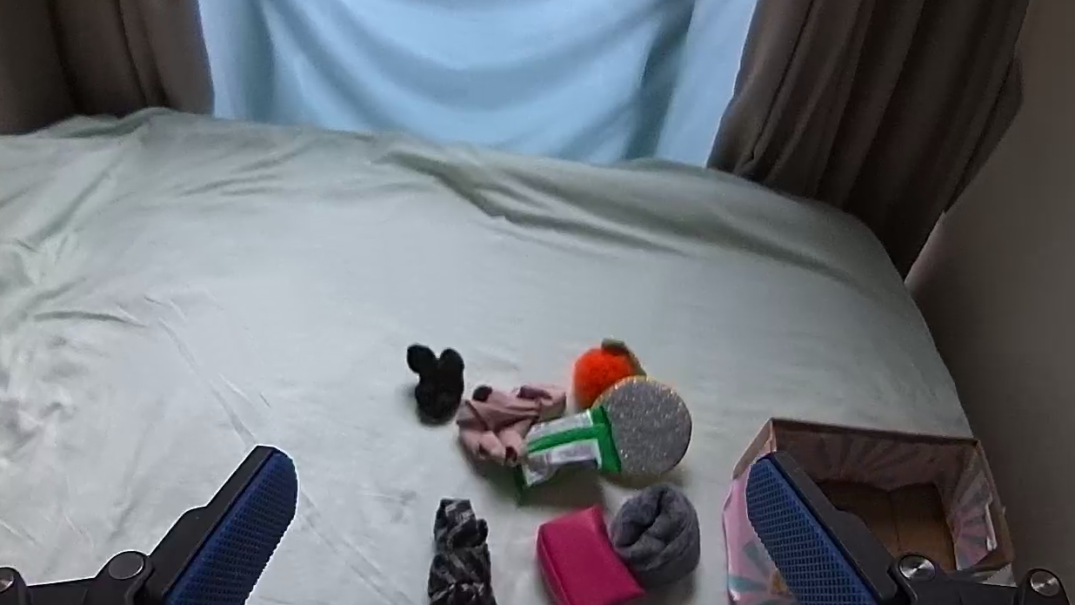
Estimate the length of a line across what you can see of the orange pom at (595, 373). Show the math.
True size ≈ 7.3 cm
Edge pixels: (572, 387), (632, 353)
Apparent size = √((632 − 572)² + (387 − 353)²) = 69 px
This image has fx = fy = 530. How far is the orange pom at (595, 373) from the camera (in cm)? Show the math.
Distance = focal length × true size ÷ apparent size = 530 × 7.3 ÷ 69 = 56.1 cm
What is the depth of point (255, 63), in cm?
94.0
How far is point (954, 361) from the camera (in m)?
0.76
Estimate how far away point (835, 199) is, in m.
0.88
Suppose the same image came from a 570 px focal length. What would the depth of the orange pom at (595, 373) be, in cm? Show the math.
Distance = focal length × true size ÷ apparent size = 570 × 7.3 ÷ 69 = 60.3 cm
